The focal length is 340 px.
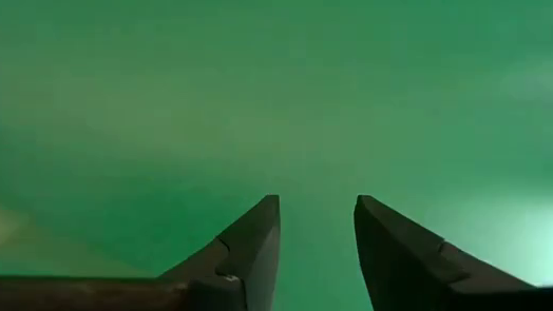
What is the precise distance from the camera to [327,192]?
0.695ft

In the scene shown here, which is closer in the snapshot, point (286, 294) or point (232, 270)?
point (232, 270)

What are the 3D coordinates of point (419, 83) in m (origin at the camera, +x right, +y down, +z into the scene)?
(0.101, -0.051, 0.240)

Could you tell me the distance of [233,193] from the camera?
0.630 feet

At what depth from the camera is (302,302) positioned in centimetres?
20.1

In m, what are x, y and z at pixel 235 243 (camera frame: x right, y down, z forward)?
(-0.009, 0.019, 0.074)

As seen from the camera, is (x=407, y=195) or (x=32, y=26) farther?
(x=407, y=195)

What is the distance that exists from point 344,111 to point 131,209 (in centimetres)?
13.8

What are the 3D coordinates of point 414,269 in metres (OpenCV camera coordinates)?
(0.027, 0.022, 0.067)

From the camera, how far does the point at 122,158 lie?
0.173m

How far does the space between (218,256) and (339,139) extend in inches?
6.32

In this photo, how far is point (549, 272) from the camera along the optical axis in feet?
0.902

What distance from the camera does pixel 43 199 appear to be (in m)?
0.160

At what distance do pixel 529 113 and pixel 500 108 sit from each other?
33 mm

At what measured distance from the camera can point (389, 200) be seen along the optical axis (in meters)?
0.227

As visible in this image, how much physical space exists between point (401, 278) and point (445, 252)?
0.035 ft

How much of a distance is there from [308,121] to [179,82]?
0.079 meters

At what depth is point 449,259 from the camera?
0.215 ft

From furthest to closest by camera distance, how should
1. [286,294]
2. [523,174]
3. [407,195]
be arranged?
1. [523,174]
2. [407,195]
3. [286,294]

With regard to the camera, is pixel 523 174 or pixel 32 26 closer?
pixel 32 26

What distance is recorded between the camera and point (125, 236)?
17.1 cm

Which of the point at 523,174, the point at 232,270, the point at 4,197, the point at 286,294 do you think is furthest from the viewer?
the point at 523,174

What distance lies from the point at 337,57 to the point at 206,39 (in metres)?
0.084
